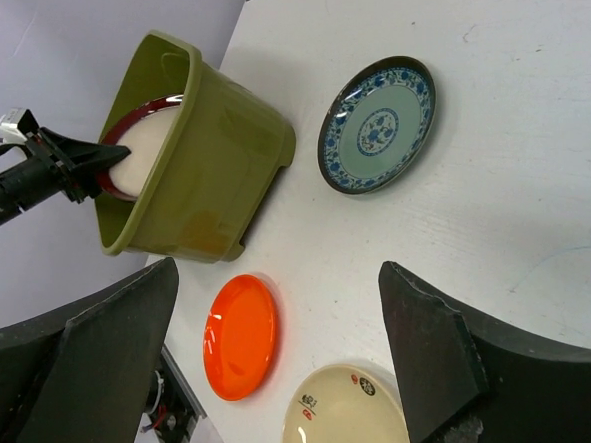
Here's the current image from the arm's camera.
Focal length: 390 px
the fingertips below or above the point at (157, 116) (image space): Below.
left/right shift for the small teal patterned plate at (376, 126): Right 9.2 cm.
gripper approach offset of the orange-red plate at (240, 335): 12.3 cm.
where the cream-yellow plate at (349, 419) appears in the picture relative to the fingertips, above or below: Below.
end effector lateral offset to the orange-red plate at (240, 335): Left 6.3 cm.
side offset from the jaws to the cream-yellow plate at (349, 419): Right 5.5 cm.
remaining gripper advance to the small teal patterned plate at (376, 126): 26.1 cm.
